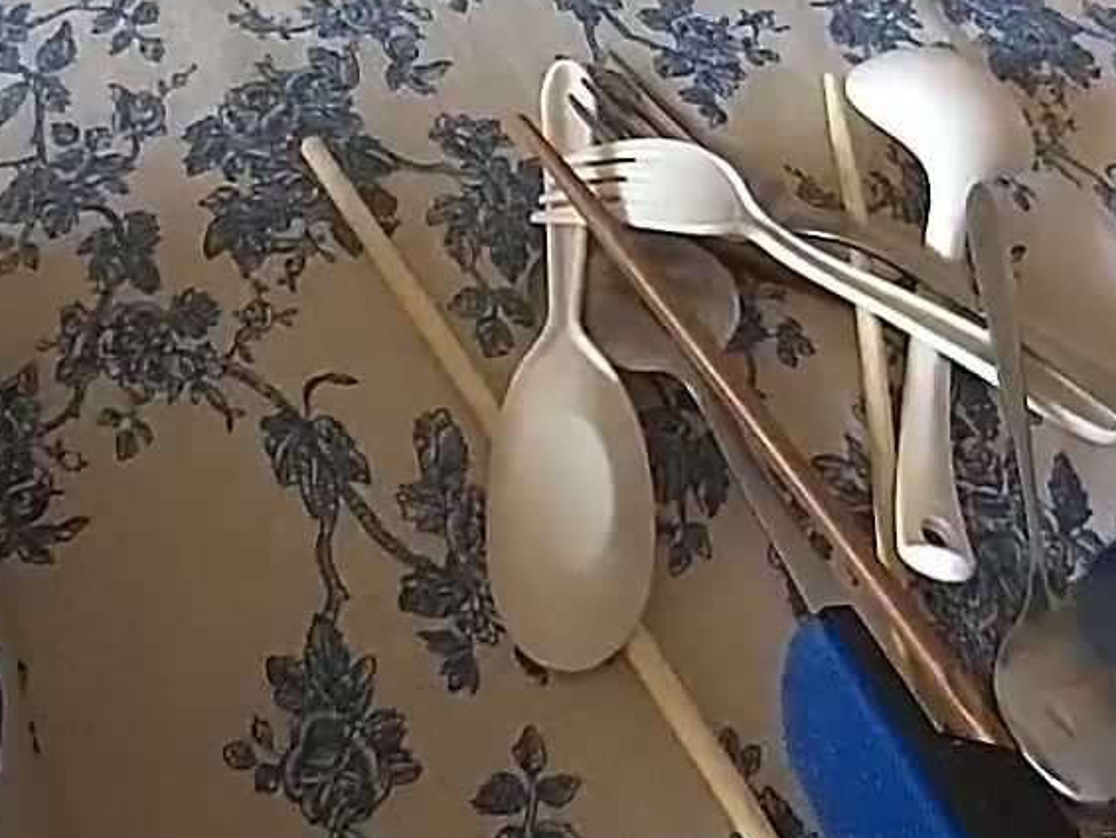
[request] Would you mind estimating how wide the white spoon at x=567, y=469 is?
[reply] 29mm
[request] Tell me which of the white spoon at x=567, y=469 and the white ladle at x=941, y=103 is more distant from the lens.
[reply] The white ladle
